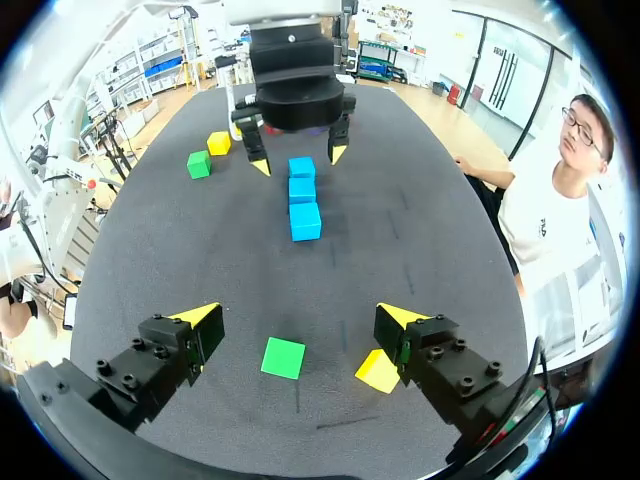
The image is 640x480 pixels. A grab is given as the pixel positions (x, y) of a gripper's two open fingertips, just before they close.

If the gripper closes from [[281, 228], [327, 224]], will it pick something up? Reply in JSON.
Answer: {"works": true}

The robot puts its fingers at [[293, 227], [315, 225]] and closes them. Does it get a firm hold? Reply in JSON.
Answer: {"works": false, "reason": "too_narrow"}

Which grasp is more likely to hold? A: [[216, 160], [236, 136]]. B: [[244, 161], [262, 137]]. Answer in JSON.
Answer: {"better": "A", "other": "misses"}

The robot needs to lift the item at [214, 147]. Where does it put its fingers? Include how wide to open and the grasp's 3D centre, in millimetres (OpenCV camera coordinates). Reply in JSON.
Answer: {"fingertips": [[206, 148], [234, 146]], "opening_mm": 55, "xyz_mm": [-151, -150, 324]}

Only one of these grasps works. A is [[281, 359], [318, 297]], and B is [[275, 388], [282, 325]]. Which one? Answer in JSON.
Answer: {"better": "B", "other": "finger_hits_object"}

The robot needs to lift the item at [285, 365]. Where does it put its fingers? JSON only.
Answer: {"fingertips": [[257, 350], [314, 363]]}

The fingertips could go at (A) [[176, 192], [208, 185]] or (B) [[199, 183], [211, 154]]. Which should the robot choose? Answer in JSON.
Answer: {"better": "B", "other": "misses"}

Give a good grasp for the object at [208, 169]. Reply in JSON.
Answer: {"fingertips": [[187, 171], [216, 165]]}

